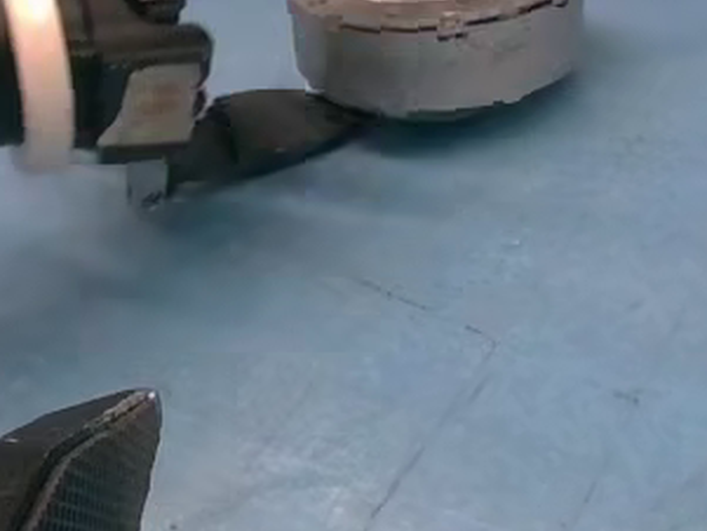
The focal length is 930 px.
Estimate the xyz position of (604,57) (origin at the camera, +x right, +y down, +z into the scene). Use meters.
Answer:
(0.083, -0.068, 0.308)

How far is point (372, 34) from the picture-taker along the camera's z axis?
0.273 m

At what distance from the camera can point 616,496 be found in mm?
174

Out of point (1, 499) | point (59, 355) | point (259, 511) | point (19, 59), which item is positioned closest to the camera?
point (1, 499)

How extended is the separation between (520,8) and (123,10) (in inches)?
4.36

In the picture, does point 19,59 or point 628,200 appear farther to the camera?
point 628,200

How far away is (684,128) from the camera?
266 mm

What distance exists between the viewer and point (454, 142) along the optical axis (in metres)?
0.286

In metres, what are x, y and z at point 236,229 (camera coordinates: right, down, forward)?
(-0.034, -0.010, 0.274)

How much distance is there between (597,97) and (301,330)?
12.4 centimetres

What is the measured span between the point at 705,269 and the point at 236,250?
0.126m

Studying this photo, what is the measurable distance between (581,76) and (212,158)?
0.121 metres

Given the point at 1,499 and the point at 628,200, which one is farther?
the point at 628,200

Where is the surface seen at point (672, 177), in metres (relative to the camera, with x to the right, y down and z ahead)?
(0.086, -0.023, 0.249)

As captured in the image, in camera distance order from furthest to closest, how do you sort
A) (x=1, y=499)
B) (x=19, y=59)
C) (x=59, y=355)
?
1. (x=59, y=355)
2. (x=19, y=59)
3. (x=1, y=499)

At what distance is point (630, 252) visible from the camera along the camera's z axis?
22.9 centimetres

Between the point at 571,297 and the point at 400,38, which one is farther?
the point at 400,38

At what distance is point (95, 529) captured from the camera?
0.270 feet

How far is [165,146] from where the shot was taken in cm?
25.2

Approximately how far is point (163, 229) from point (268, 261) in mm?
43

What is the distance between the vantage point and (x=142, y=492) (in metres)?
0.099

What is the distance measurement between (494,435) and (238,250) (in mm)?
103

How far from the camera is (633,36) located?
0.315 metres
